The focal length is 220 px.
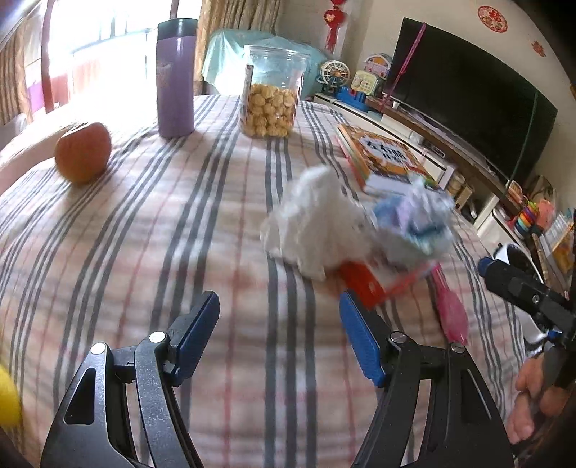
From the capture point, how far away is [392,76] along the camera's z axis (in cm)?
109.0

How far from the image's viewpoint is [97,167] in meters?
0.208

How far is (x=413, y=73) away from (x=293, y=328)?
5.621ft

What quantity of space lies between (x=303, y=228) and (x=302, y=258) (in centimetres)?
2.3

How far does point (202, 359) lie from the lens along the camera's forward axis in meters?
0.117

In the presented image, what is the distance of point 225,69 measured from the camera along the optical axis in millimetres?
1467

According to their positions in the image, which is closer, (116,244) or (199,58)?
(116,244)

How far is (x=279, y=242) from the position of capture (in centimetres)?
16.9

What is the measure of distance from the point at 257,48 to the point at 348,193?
0.783 feet

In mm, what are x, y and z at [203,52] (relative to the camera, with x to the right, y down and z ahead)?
(-704, -1765, 1487)

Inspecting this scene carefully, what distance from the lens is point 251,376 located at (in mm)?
117

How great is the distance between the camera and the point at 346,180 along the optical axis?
0.277 m

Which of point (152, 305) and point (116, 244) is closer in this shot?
point (152, 305)

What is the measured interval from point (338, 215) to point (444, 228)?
7.3 centimetres

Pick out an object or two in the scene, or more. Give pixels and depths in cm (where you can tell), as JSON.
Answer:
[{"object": "crumpled white tissue", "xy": [317, 223], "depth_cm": 14.6}, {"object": "pink plastic wrapper", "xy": [450, 306], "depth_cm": 14.9}, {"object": "colourful book", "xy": [385, 158], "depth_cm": 30.0}, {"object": "purple flask", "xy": [176, 79], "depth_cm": 23.6}, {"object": "orange fruit", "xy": [83, 151]}, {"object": "red carton", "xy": [362, 283], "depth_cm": 14.7}]

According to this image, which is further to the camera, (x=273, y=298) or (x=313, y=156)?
(x=313, y=156)

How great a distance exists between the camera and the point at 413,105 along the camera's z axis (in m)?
1.125

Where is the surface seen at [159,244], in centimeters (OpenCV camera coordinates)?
(-9.3, 0.6, 15.8)
